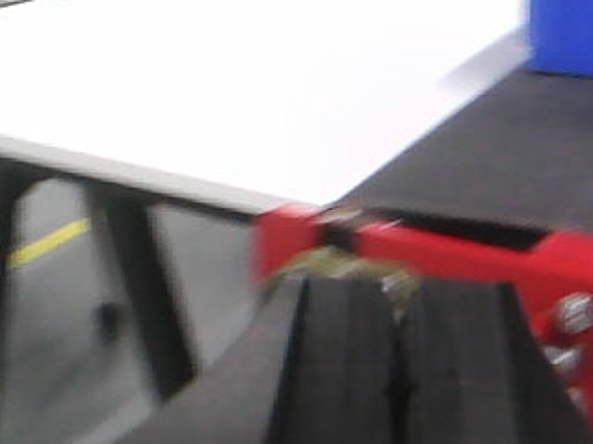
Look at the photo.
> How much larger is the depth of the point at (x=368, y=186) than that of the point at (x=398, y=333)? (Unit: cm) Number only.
49.0
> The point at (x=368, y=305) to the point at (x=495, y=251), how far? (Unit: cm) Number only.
38.9
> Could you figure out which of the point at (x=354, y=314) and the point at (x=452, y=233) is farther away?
point at (x=452, y=233)
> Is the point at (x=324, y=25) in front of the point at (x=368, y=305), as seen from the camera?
no
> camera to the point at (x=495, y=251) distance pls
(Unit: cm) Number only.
49.0
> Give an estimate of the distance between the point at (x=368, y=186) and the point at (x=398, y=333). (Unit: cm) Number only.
49.3
